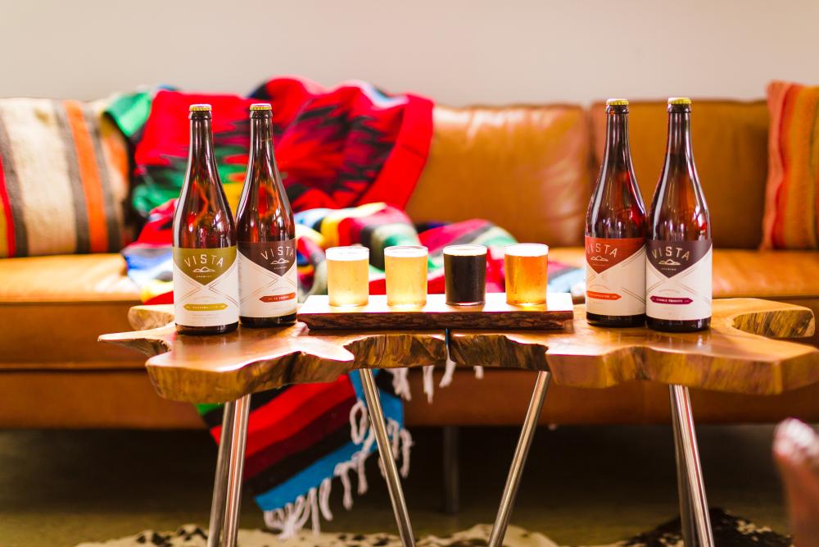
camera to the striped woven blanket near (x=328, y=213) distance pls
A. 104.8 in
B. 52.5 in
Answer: A. 104.8 in
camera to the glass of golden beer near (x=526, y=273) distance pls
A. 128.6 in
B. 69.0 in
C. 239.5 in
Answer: B. 69.0 in
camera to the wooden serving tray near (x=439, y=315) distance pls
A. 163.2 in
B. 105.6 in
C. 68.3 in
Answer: C. 68.3 in
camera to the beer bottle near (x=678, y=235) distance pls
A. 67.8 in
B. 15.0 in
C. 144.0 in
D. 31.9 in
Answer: A. 67.8 in
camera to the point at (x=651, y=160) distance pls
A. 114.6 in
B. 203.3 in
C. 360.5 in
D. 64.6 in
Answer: A. 114.6 in
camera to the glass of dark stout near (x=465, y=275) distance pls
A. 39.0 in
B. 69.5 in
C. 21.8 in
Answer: B. 69.5 in
